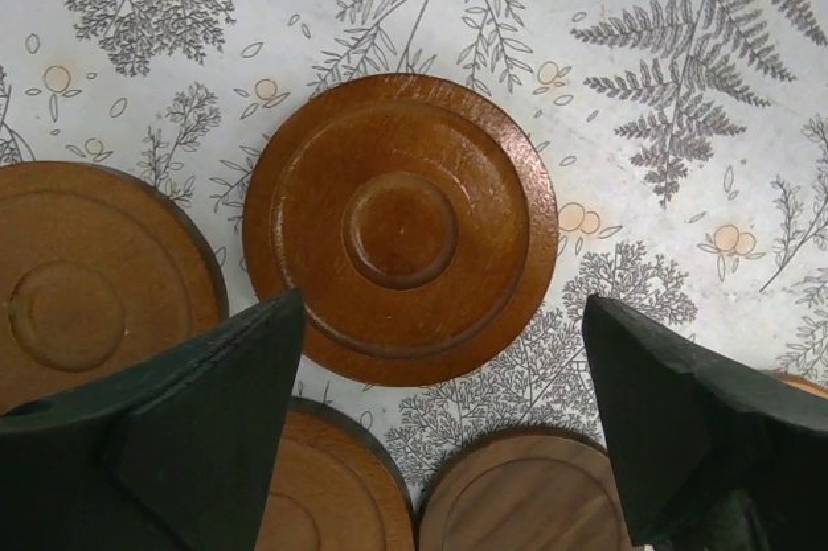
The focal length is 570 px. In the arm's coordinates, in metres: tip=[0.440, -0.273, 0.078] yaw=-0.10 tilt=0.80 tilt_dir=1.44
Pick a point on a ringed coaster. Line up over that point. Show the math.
Ringed coaster: at (401, 221)
Going straight down, the gripper lands at: (441, 281)
Error right in the image ~ -0.014 m
Error up in the image ~ 0.022 m
Image right, in the arm's axes = (cos(yaw), sin(yaw)) = (cos(-0.10), sin(-0.10)) = (0.995, -0.100)
Image up, in the arm's axes = (-sin(yaw), cos(yaw)) = (0.100, 0.995)
Move = error right * image right + error up * image up = -0.014 * (0.995, -0.100) + 0.022 * (0.100, 0.995) = (-0.012, 0.023) m
Target = tip + move = (0.440, -0.273) + (-0.012, 0.023) = (0.428, -0.250) m
Length of the move = sqrt((-0.012)**2 + 0.023**2) = 0.026 m
Lined up before the move (within 0.02 m)? 0.026 >= 0.02, so no
